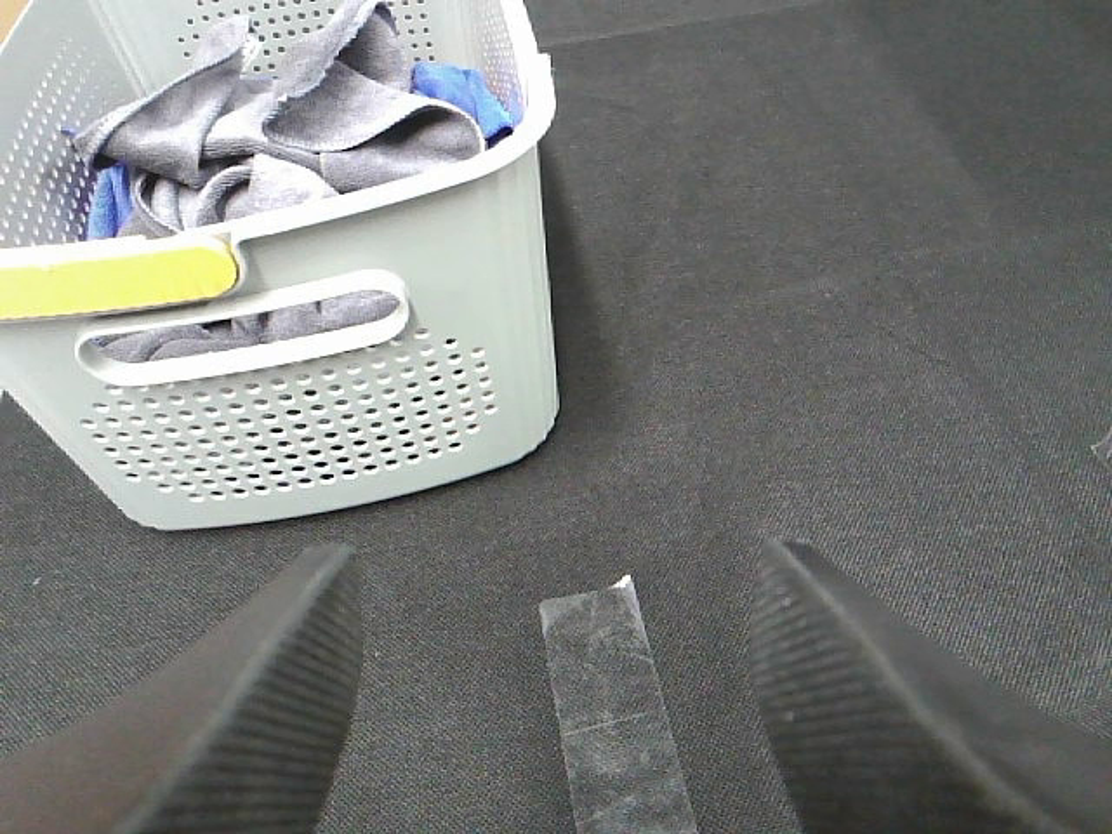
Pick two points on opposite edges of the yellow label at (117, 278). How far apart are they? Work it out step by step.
True span ≈ 2.0 cm
Opposite edges: (115, 258), (122, 312)
Span in pixels = sqrt((122 - 115)^2 + (312 - 258)^2) = 54 px
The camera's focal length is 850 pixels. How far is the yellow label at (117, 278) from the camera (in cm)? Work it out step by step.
Distance = focal length * true span / span in pixels = 850 * 2.0 / 54 = 31.5 cm
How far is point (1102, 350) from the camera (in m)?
0.45
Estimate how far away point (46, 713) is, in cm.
37.7
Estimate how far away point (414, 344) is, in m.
0.35
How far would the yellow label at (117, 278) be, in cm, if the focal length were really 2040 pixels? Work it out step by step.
Distance = focal length * true span / span in pixels = 2040 * 2.0 / 54 = 75.6 cm
